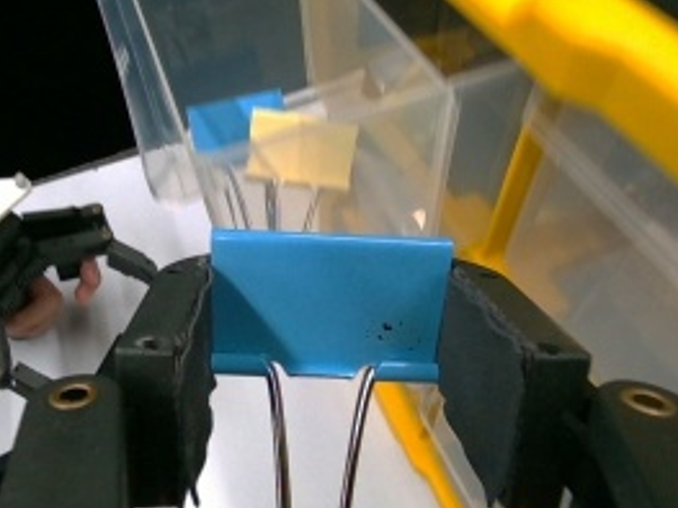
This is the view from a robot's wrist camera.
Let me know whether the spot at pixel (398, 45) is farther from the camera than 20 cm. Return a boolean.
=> False
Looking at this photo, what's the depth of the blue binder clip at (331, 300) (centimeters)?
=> 8.9 cm
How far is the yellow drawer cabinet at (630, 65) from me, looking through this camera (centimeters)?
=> 12.1 cm
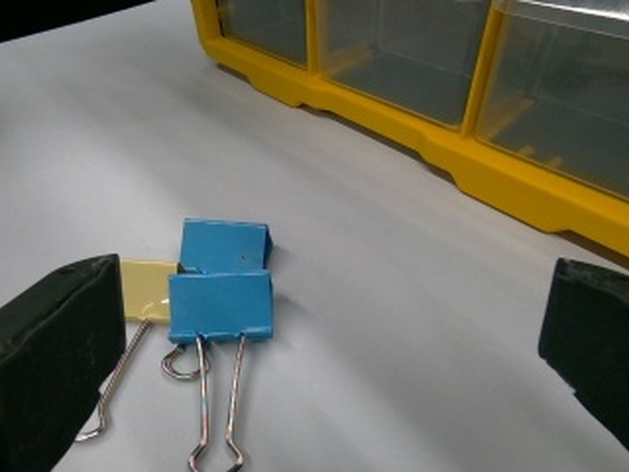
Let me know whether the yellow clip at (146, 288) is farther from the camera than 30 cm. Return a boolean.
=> False
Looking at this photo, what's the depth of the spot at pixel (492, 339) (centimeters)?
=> 17.6 cm
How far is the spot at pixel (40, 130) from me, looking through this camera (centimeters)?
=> 31.9 cm
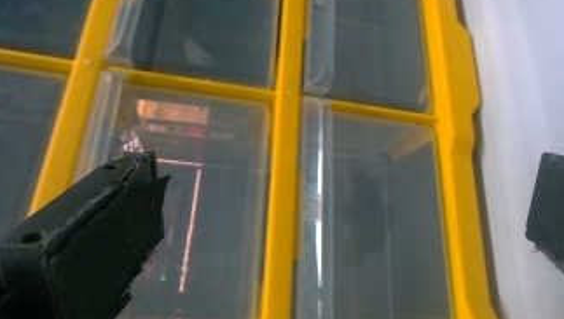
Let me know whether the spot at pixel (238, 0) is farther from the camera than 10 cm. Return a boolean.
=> True
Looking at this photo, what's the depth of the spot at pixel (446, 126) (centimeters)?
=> 20.8 cm
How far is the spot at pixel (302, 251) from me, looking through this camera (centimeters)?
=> 17.0 cm
